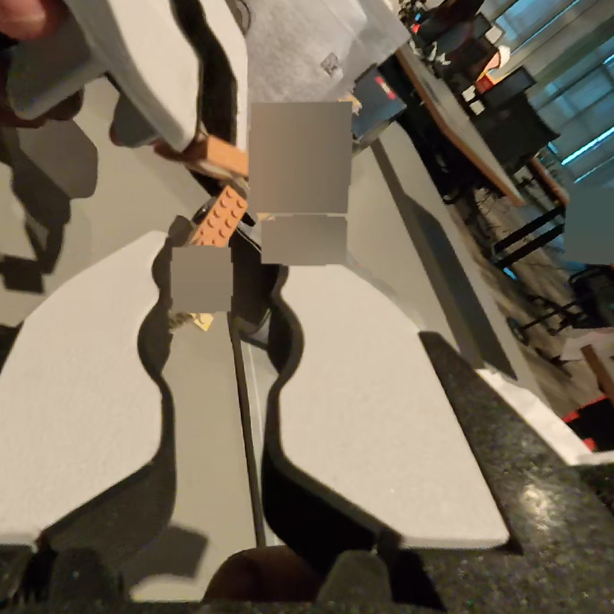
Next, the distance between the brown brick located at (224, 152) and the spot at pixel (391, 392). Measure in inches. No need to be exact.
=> About 3 in.
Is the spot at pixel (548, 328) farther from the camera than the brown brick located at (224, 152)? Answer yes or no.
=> Yes.
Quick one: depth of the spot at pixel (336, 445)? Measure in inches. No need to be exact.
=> About 3 in.
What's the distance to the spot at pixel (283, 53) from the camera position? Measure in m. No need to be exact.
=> About 0.34 m.
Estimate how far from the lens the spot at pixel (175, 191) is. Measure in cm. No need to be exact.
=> About 31 cm.
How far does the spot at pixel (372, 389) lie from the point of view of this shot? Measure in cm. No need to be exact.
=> About 9 cm.
